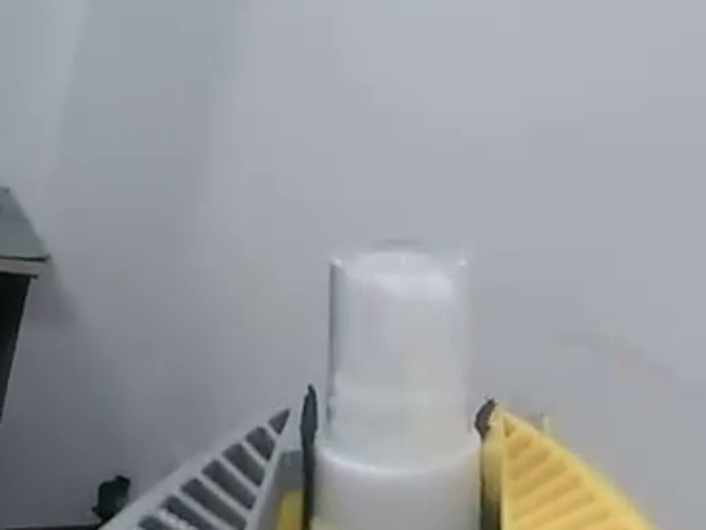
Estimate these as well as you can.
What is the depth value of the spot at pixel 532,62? Looks like 58.3 cm.
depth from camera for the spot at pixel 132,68 Around 99.8 cm.
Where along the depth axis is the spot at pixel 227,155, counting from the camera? The spot at pixel 227,155 sits about 85.6 cm away.
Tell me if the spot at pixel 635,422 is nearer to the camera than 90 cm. yes
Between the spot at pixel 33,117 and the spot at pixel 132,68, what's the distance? The distance is about 20.7 cm.
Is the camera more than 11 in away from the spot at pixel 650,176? yes
